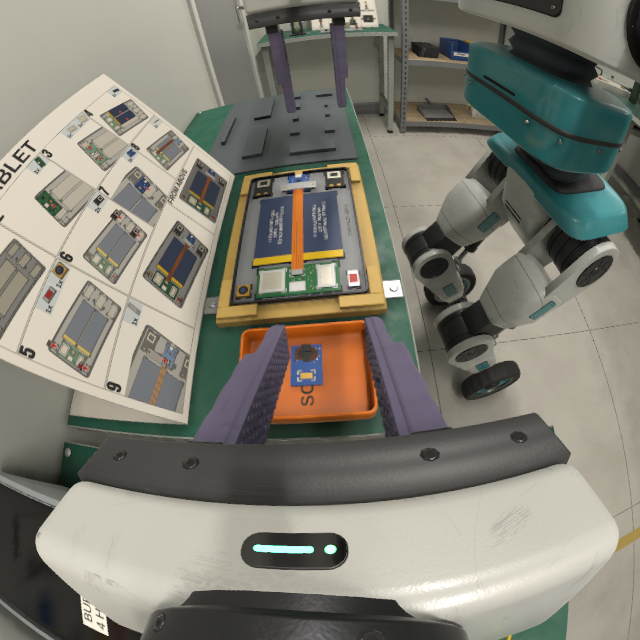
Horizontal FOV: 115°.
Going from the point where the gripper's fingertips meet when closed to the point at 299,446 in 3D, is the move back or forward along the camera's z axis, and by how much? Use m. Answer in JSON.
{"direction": "back", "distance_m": 0.133}

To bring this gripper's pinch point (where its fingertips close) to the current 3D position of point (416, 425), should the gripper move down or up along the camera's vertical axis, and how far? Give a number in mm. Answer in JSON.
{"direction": "down", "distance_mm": 21}

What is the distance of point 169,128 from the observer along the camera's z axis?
1.310ft

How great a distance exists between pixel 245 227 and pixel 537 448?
421mm

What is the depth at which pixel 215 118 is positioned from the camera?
69.5cm

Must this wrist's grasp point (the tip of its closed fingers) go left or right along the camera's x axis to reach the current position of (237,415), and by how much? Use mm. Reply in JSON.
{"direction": "left", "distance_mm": 34}

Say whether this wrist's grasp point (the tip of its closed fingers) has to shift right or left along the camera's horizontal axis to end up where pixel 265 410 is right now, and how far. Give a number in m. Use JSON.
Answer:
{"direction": "left", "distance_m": 0.028}

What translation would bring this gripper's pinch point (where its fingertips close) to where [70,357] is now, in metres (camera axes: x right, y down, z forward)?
(-0.220, 0.020, 0.007)

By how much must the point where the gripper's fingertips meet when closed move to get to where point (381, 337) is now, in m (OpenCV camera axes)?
(0.028, -0.003, -0.042)

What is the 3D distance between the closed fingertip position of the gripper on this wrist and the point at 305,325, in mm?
112

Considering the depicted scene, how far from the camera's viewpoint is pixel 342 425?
11.33 inches

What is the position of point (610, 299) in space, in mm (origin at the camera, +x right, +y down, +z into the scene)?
(1445, -102, 1115)

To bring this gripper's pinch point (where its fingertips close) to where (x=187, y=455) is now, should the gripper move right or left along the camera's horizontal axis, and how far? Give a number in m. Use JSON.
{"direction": "left", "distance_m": 0.039}

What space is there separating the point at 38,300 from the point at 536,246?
76.3 centimetres

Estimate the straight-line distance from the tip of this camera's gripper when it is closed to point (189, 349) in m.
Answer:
0.195

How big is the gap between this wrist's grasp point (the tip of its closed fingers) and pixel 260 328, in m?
0.132

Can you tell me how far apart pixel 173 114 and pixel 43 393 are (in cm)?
70.1

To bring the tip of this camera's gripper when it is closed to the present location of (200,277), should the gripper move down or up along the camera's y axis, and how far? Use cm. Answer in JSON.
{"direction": "up", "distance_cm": 6.5}

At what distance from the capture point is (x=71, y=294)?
0.756 ft

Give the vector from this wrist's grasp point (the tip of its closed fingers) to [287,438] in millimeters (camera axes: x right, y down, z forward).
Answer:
(-35, 101, 81)
